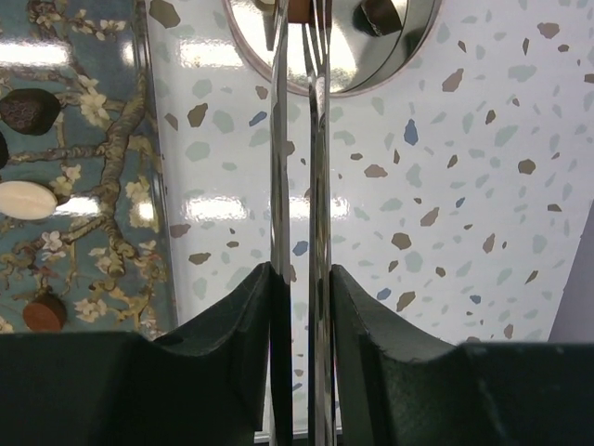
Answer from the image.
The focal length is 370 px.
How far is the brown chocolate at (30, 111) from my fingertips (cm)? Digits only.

22.3

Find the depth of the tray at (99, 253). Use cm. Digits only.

29.7

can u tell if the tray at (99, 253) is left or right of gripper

left

